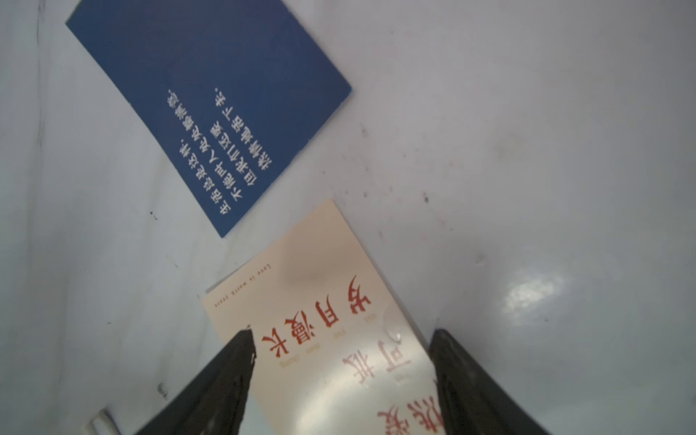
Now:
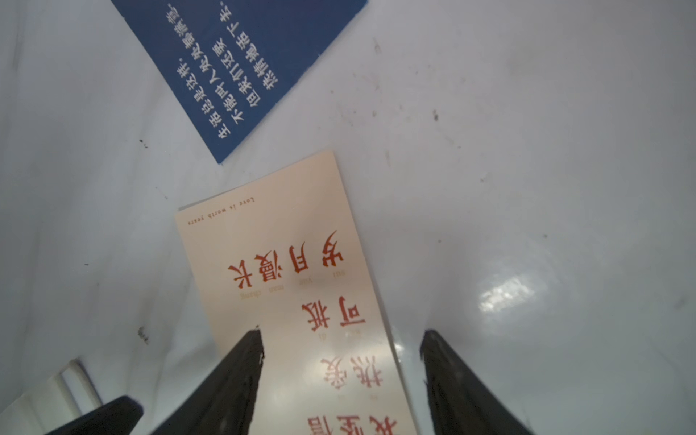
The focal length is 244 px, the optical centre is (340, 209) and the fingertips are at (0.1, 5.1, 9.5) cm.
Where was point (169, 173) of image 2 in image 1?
[177, 244]
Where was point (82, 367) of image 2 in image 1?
[110, 417]
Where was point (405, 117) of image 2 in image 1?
[396, 198]
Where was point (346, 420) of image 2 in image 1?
out of view
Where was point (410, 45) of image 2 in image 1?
[396, 130]
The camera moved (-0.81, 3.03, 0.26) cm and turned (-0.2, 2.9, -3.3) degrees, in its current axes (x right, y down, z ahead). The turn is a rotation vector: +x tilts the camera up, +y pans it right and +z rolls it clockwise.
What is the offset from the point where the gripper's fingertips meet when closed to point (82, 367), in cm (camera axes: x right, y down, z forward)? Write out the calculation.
Same point in image 1: (110, 417)
Lens distortion: small, but non-square pixels can throw off triangulation
Depth by eye ≈ 16.9 cm
Right of the camera ≈ -17.9 cm
Down from the camera ≈ 10.3 cm
Offset = (right, down, depth) - fingertips = (-17.9, 10.3, 16.9) - (0.1, 5.1, 9.5) = (-18.0, 5.2, 7.4) cm
Between the fingers? no
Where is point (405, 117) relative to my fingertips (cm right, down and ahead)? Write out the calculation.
Same point in image 1: (396, 198)
Lens distortion: small
With the camera's turn undone = (396, 198) rotated by (0.2, -2.9, 3.3) degrees = (384, 200)
Parallax in y = 200 - 117 = 83 px
Pixels from centre = 200 - 209 = -9 px
Depth = (focal length × move down - pixels from centre × move ahead) / parallax = (244 × 3.03 - (-9) × 0.26) / 83 = (739.32 - (-2.34)) / 83 = 741.66 / 83 = 8.9 cm
Right of the camera ≈ 2.4 cm
Down from the camera ≈ -3.1 cm
Offset = (right, down, depth) - fingertips = (2.4, -3.1, 8.9) - (0.1, 5.1, 9.5) = (2.3, -8.2, -0.6) cm
Between the fingers? no
